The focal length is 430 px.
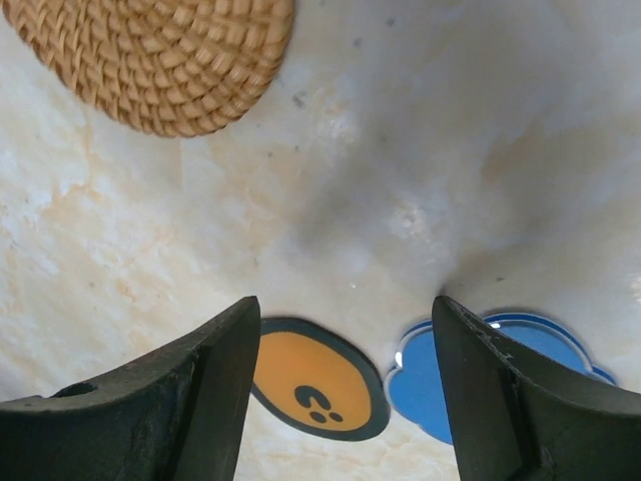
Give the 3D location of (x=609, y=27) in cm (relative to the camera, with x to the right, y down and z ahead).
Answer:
(5.9, -4.4, 8.3)

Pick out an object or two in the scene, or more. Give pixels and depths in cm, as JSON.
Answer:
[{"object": "black-and-yellow coaster", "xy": [314, 381], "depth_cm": 20.8}, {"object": "blue scalloped coaster", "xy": [425, 386], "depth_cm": 17.6}]

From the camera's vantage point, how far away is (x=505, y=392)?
78 mm

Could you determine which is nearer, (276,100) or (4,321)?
(276,100)

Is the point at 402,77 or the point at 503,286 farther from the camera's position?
the point at 503,286

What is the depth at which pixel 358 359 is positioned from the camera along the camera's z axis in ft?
0.60

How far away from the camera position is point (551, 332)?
13.3 cm

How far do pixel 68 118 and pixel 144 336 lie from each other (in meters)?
0.13

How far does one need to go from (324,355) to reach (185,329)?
0.08 metres

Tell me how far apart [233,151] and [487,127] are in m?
0.08

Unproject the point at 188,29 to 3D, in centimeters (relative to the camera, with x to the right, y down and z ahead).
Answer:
(-3.6, -5.8, 12.2)

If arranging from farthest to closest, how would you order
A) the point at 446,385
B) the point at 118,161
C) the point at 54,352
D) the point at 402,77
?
1. the point at 54,352
2. the point at 118,161
3. the point at 446,385
4. the point at 402,77

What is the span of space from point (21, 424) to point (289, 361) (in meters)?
0.17

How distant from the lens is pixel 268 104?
0.13 meters

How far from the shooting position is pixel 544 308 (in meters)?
0.13

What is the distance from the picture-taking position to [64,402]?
0.209ft

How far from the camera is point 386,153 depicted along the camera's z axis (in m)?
0.12

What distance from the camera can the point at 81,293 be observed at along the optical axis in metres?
0.26
